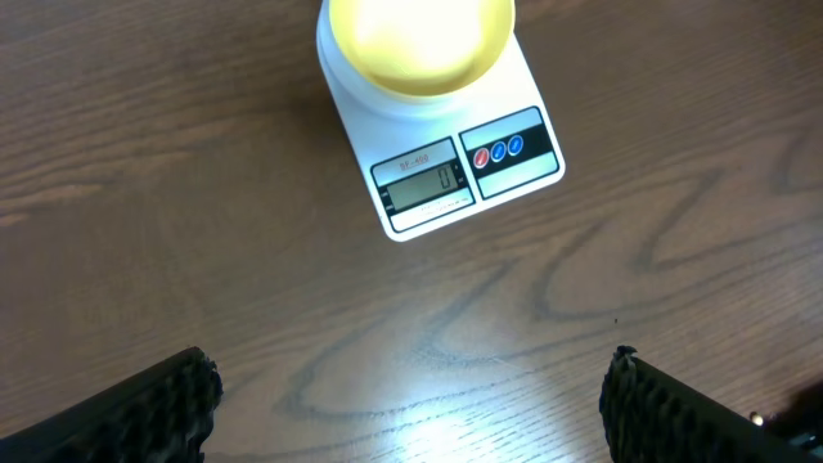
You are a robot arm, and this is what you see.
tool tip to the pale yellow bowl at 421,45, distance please Around 27.0 centimeters.
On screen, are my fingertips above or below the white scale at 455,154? Below.
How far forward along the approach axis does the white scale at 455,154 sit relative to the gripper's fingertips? Around 24.4 centimeters.
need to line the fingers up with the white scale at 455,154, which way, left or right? Right.
